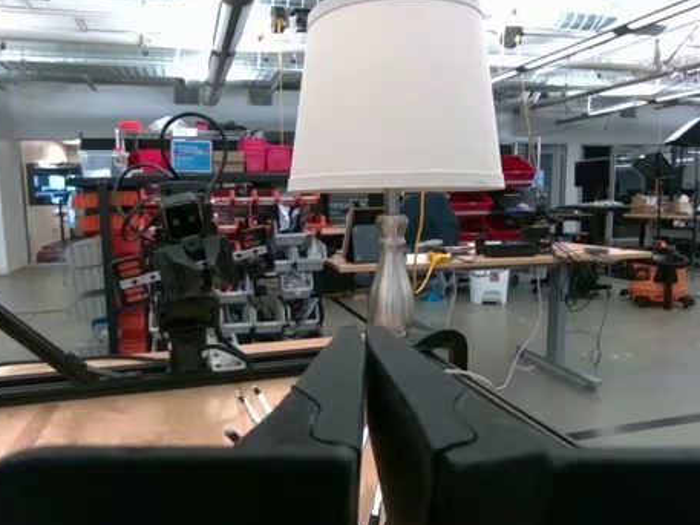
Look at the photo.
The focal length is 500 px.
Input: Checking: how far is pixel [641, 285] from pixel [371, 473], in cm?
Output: It comes to 485 cm.
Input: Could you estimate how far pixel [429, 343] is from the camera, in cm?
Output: The depth is 82 cm.
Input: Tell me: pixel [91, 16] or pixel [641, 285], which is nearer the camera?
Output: Pixel [91, 16] is closer to the camera.
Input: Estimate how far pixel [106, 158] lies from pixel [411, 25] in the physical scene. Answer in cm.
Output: Estimated: 268 cm.
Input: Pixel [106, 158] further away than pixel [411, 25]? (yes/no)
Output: yes
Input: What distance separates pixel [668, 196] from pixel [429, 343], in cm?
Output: That's roughly 572 cm.
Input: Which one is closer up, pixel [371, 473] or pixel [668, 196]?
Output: Pixel [371, 473] is nearer the lens.
